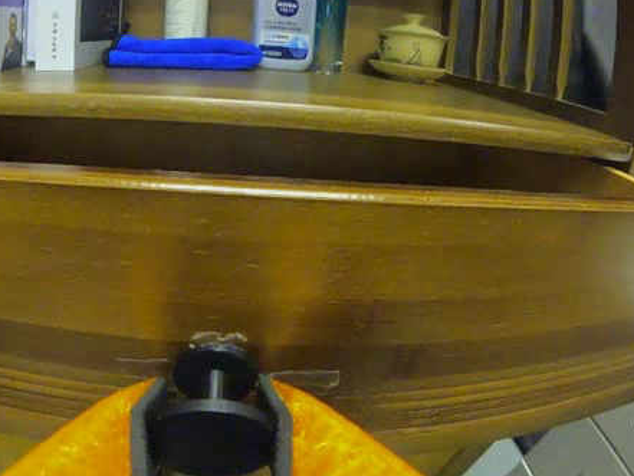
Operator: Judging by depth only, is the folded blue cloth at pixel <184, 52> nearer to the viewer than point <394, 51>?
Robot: yes
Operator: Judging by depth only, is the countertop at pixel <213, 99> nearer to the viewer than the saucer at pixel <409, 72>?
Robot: yes
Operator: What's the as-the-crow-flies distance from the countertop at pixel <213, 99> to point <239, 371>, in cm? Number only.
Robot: 15.0
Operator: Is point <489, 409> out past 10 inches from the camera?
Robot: no
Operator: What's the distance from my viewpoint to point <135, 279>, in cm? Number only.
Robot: 13.1
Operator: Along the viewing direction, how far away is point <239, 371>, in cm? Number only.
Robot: 13.9
